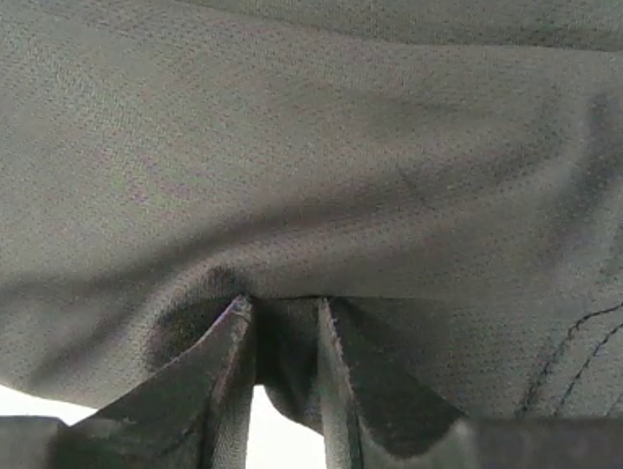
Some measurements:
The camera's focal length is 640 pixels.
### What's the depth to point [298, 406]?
~15.9 centimetres

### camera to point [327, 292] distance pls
~14.3 centimetres

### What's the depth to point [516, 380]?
~14.0 centimetres

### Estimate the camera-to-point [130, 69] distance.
~14.6 centimetres

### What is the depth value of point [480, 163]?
~12.9 centimetres

